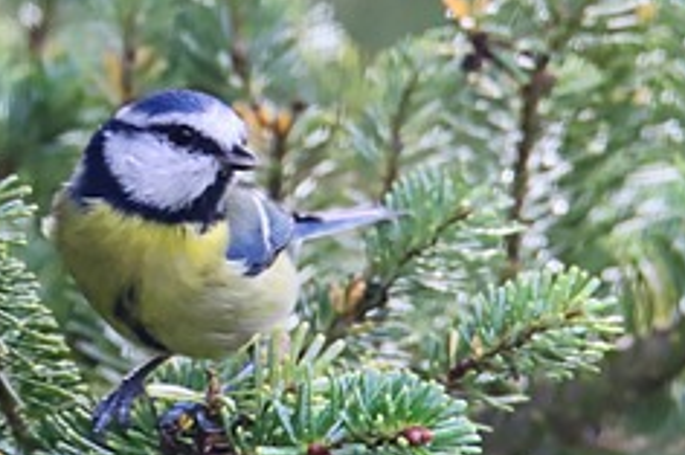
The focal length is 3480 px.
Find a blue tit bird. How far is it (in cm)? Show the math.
Location: (181, 236)
Endpoints: (166, 91), (195, 357)
Size in pixels = √((195 − 166)² + (357 − 91)²) = 268 px
Real size ≈ 5.8 cm
Distance = focal length × real size ÷ size in pixels = 3480 × 5.8 ÷ 268 = 75.3 cm
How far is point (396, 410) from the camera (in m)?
0.621
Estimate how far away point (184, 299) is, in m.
0.740
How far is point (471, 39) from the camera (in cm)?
77.6
